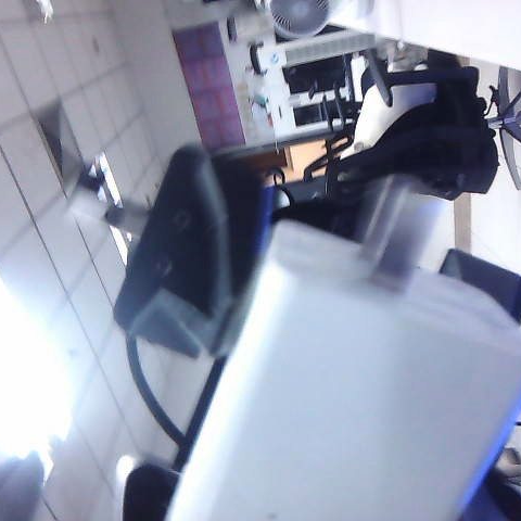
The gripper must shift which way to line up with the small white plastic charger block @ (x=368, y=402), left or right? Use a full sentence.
With respect to the fingers, the small white plastic charger block @ (x=368, y=402) is located on the right.
